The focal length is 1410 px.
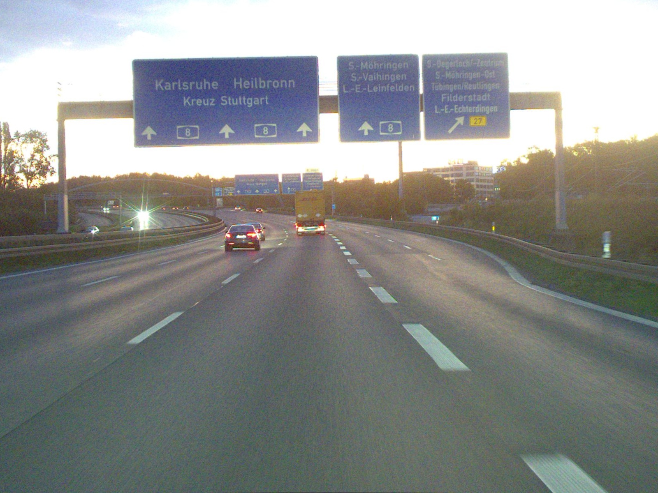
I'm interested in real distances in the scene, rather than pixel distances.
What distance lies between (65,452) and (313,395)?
3.52 metres

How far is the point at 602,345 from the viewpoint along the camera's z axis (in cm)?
1778

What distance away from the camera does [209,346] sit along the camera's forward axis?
713 inches

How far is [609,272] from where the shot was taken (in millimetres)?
30035

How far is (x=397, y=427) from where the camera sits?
10698 mm

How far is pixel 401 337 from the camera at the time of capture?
19115 millimetres

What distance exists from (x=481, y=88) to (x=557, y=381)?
55.7m

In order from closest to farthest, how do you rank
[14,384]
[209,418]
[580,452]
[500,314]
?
1. [580,452]
2. [209,418]
3. [14,384]
4. [500,314]

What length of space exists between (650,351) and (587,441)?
7223 mm

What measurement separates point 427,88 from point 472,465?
2371 inches

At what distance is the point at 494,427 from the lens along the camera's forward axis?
10683 millimetres

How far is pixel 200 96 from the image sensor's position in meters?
68.4

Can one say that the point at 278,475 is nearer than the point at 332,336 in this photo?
Yes

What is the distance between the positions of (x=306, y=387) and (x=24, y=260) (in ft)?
129

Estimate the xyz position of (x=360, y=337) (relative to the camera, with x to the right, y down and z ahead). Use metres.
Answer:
(0.43, 1.22, 18.89)

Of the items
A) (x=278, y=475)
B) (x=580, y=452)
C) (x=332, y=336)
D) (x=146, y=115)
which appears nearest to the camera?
(x=278, y=475)

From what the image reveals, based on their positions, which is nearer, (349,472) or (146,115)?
(349,472)

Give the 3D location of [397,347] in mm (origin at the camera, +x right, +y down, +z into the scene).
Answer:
(863, 1260, 17706)

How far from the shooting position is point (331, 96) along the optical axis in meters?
71.0

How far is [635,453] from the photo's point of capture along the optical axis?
31.1ft

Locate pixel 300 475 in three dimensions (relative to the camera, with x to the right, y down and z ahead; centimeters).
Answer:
(-18, 139, 860)

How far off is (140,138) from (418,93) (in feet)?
44.8
